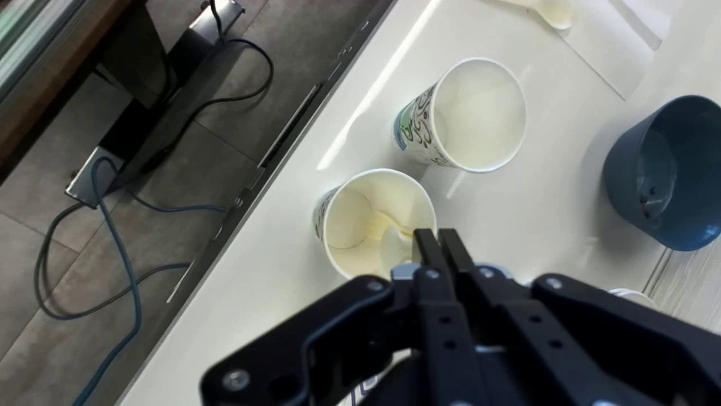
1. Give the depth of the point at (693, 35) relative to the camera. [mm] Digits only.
543
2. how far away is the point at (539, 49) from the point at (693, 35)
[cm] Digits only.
25.0
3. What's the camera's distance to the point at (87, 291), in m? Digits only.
1.060
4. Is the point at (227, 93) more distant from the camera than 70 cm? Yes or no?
Yes.
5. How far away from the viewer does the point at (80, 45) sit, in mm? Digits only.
427
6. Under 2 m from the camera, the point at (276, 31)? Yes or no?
Yes.
